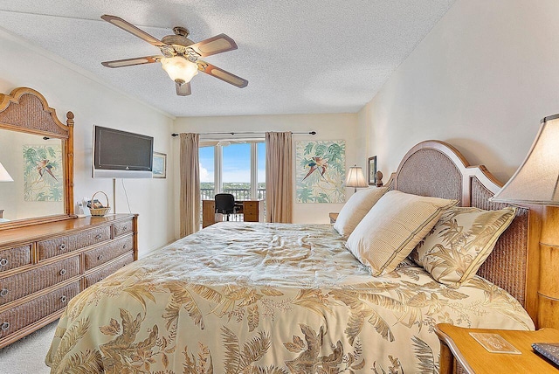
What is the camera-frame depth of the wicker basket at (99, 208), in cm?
312.3
